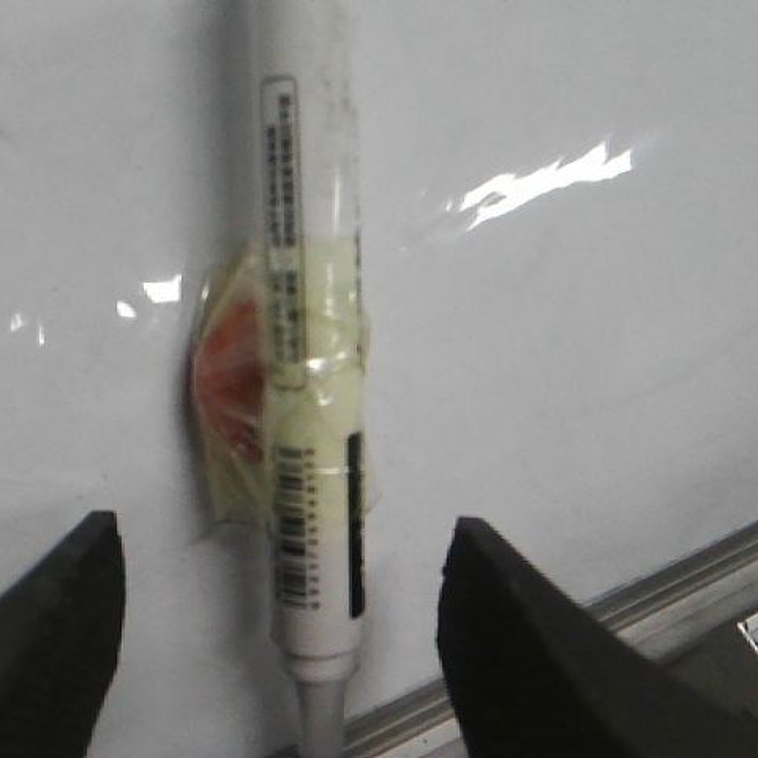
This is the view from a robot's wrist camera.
<question>To get the tool pointing straight at the marker seen at (315, 367), which way do I go and by how much? (Unit: mm) Roughly is fine.</question>
<answer>4 to the right and 29 up</answer>
<question>How far from the camera would you say the marker seen at (315, 367) is? (Unit: mm) Roughly is fine.</question>
<answer>114</answer>
